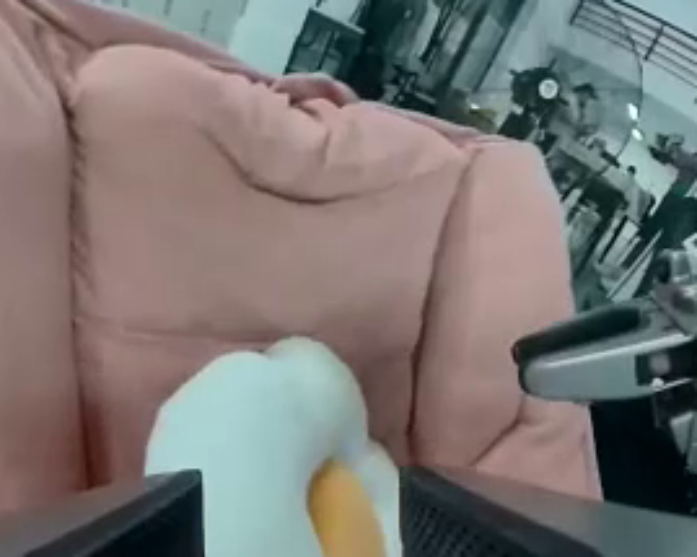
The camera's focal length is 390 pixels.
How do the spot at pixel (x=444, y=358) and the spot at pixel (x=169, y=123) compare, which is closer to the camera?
the spot at pixel (x=169, y=123)
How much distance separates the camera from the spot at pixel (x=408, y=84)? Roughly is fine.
approx. 4154 millimetres
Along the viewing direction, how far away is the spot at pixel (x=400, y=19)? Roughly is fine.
approx. 3554 millimetres
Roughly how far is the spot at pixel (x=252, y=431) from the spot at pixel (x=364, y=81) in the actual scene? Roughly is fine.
approx. 4182 millimetres
